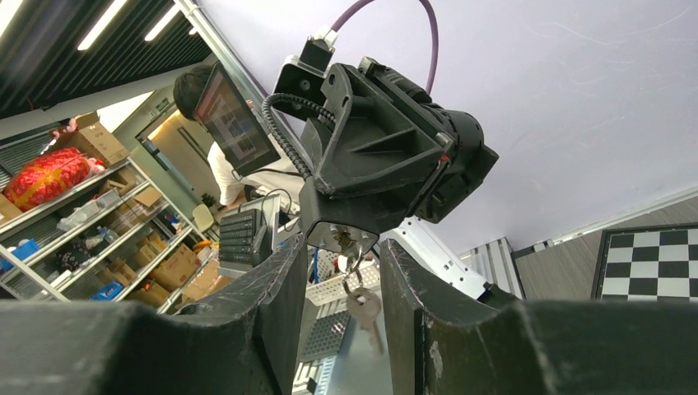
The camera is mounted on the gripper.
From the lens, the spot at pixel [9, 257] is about 2687 mm away.
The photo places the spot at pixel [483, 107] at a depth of 727 mm.
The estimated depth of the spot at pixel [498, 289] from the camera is 558 mm.
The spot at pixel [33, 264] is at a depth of 2897 mm.
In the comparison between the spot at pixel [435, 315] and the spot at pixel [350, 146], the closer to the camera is the spot at pixel [435, 315].
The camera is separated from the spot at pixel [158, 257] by 3693 mm.
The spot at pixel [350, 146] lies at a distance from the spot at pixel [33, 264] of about 3805 mm.
